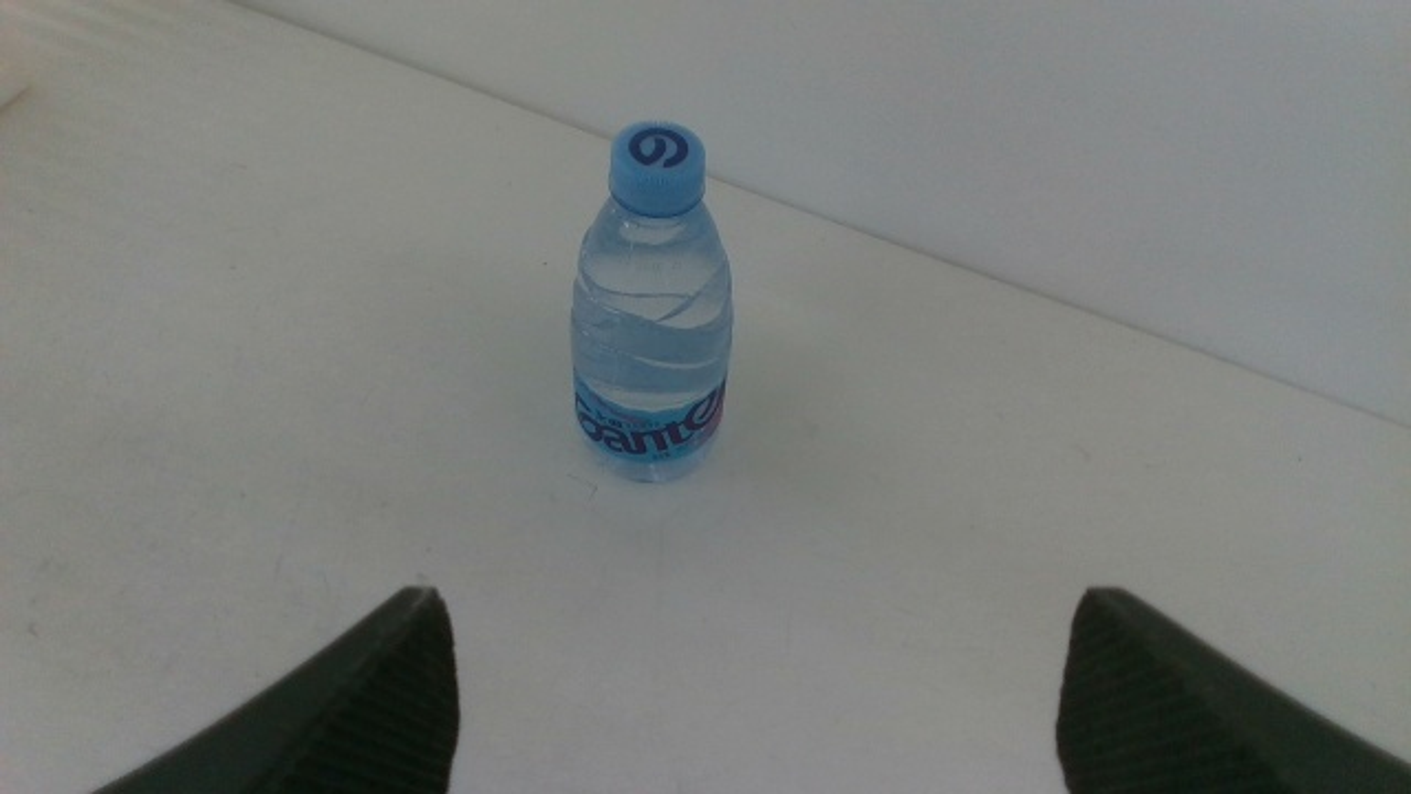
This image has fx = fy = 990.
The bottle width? 6.2 cm
